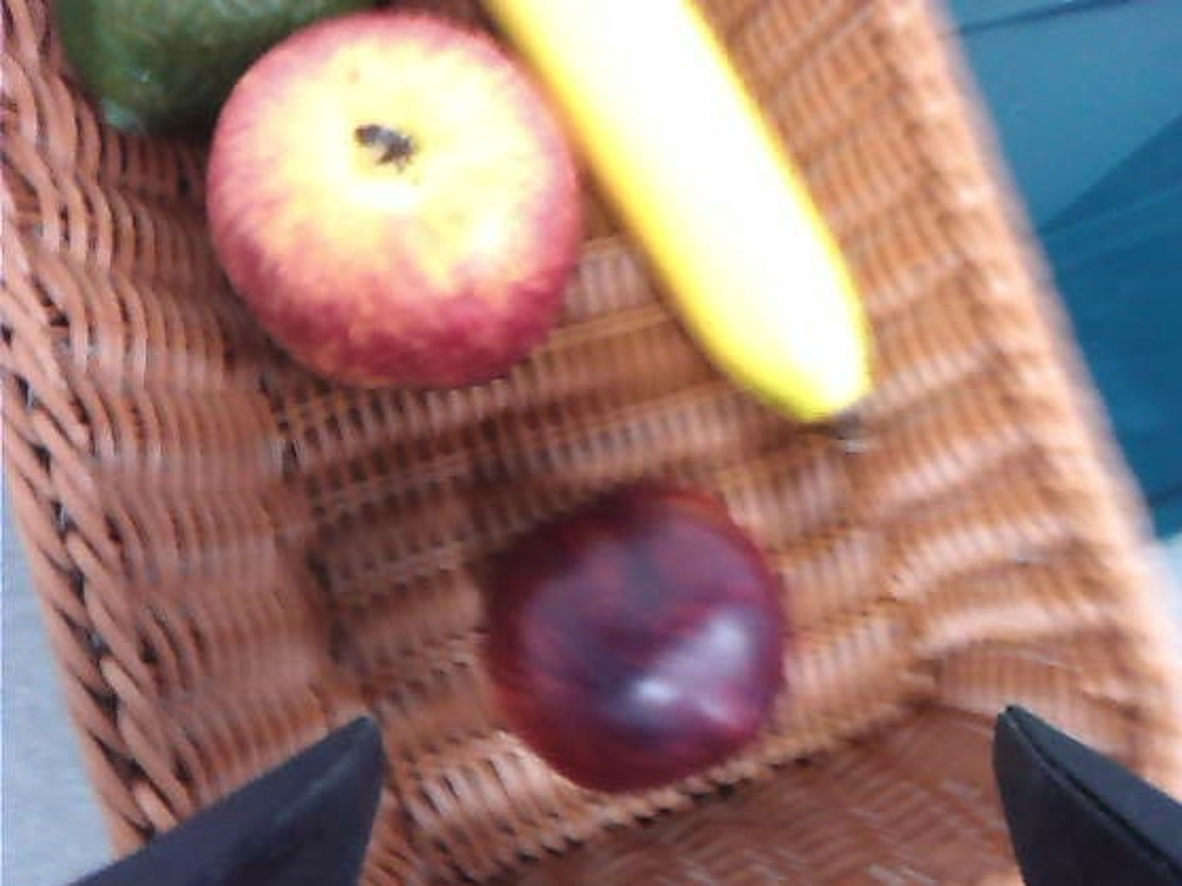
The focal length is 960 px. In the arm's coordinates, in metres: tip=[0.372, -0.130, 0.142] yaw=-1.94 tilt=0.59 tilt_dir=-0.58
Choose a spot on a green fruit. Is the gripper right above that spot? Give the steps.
Green fruit: pixel (157, 45)
Where the gripper would land: (661, 733)
Gap right in the picture ≈ -0.099 m
Gap up in the picture ≈ 0.133 m
Picture right, in the arm's axes = (cos(yaw), sin(yaw)) = (cos(-1.94), sin(-1.94)) = (-0.361, -0.933)
Picture up, in the arm's axes = (-sin(yaw), cos(yaw)) = (0.933, -0.361)
Move = gap right × picture right + gap up × picture up = -0.099 × (-0.361, -0.933) + 0.133 × (0.933, -0.361) = (0.160, 0.044) m
Goal = tip + move = (0.372, -0.130) + (0.160, 0.044) = (0.532, -0.086) m
Length of the move = √(0.160² + 0.044²) = 0.166 m
Lined up (within 0.02 m)? 0.166 ≥ 0.02, so no
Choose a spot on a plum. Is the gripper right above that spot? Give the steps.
Plum: pixel (633, 637)
Where the gripper would land: (661, 733)
Gap right in the picture ≈ -0.006 m
Gap up in the picture ≈ 0.017 m
Picture right, in the arm's axes = (cos(yaw), sin(yaw)) = (cos(-1.94), sin(-1.94)) = (-0.361, -0.933)
Picture up, in the arm's axes = (-sin(yaw), cos(yaw)) = (0.933, -0.361)
Move = gap right × picture right + gap up × picture up = -0.006 × (-0.361, -0.933) + 0.017 × (0.933, -0.361) = (0.018, -0.001) m
Goal = tip + move = (0.372, -0.130) + (0.018, -0.001) = (0.390, -0.131) m
Length of the move = √(0.018² + (-0.001)²) = 0.018 m
Lined up (within 0.02 m)? 0.018 < 0.02, so yes
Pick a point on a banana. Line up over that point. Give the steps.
Banana: pixel (690, 191)
Where the gripper would land: (661, 733)
Gap right in the picture ≈ 0.007 m
Gap up in the picture ≈ 0.114 m
Picture right, in the arm's axes = (cos(yaw), sin(yaw)) = (cos(-1.94), sin(-1.94)) = (-0.361, -0.933)
Picture up, in the arm's axes = (-sin(yaw), cos(yaw)) = (0.933, -0.361)
Move = gap right × picture right + gap up × picture up = 0.007 × (-0.361, -0.933) + 0.114 × (0.933, -0.361) = (0.104, -0.048) m
Goal = tip + move = (0.372, -0.130) + (0.104, -0.048) = (0.476, -0.178) m
Length of the move = √(0.104² + (-0.048)²) = 0.115 m
Lined up already (within 0.02 m)? 0.115 ≥ 0.02, so no
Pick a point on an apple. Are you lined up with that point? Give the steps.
Apple: pixel (392, 199)
Where the gripper would land: (661, 733)
Gap right in the picture ≈ -0.049 m
Gap up in the picture ≈ 0.093 m
Picture right, in the arm's axes = (cos(yaw), sin(yaw)) = (cos(-1.94), sin(-1.94)) = (-0.361, -0.933)
Picture up, in the arm's axes = (-sin(yaw), cos(yaw)) = (0.933, -0.361)
Move = gap right × picture right + gap up × picture up = -0.049 × (-0.361, -0.933) + 0.093 × (0.933, -0.361) = (0.104, 0.012) m
Goal = tip + move = (0.372, -0.130) + (0.104, 0.012) = (0.476, -0.118) m
Length of the move = √(0.104² + 0.012²) = 0.105 m
Lined up (within 0.02 m)? 0.105 ≥ 0.02, so no
